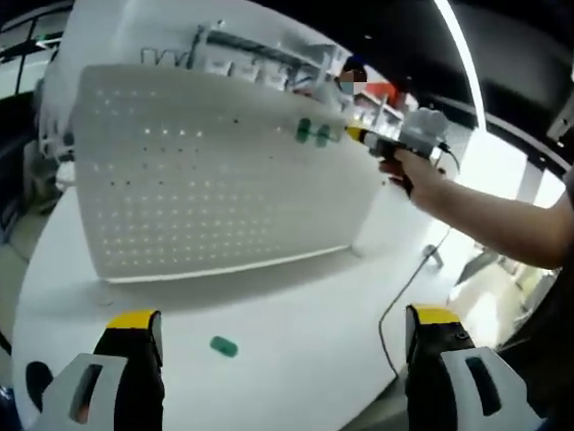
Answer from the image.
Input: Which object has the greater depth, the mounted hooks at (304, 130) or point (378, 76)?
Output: point (378, 76)
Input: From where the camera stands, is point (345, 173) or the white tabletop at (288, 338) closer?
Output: the white tabletop at (288, 338)
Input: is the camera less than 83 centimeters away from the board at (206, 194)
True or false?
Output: true
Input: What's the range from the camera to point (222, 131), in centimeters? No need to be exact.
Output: 30 centimeters
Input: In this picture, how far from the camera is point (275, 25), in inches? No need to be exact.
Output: 83 inches
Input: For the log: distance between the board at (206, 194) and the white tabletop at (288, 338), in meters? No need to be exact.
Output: 0.29 meters
